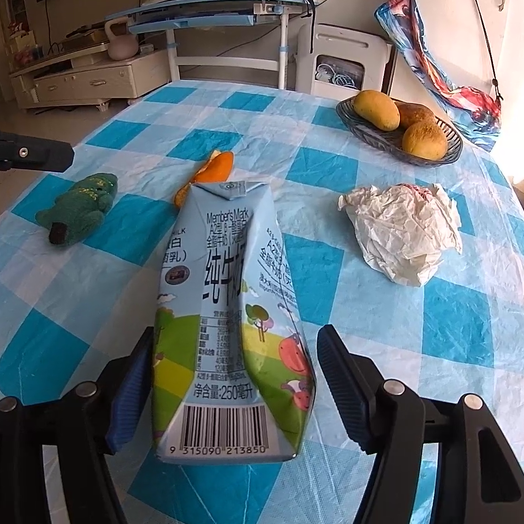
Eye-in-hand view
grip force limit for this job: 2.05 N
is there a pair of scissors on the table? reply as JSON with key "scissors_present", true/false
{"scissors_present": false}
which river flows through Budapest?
The Danube
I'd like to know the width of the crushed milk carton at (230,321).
5.3 centimetres
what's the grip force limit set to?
The grip force limit is set to 2.05 N.
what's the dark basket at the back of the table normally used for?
It's normally used for holding or serving fruit and other food.
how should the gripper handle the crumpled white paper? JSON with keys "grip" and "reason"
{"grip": "close gently around the middle of the ball", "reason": "thin paper can tear or compress if squeezed hard"}
